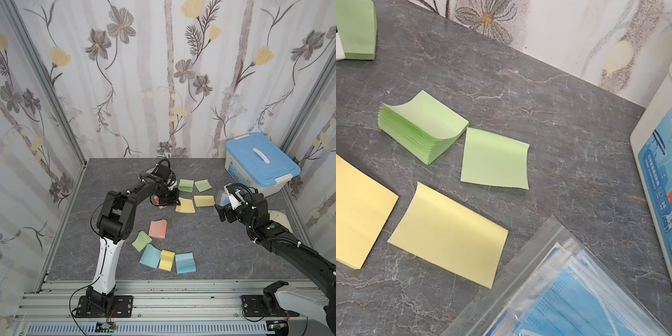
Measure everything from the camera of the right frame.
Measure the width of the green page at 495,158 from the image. The real width of the green page at 495,158 is roughly 78 mm.
